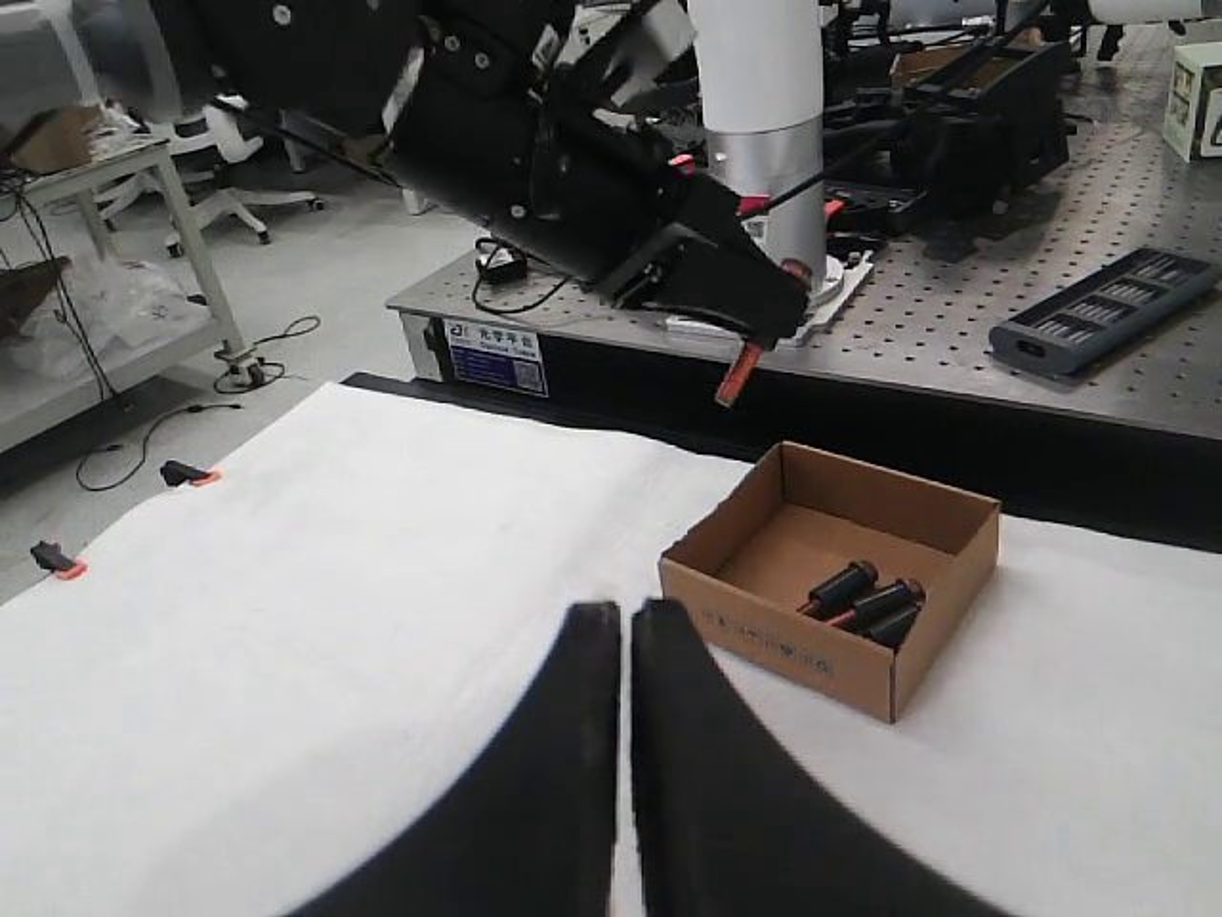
the box width estimate ... 158 mm
the box depth value ... 514 mm
